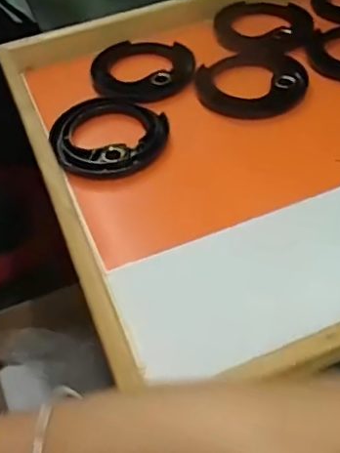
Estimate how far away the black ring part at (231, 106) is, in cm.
67.2
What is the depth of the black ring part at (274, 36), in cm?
75.0
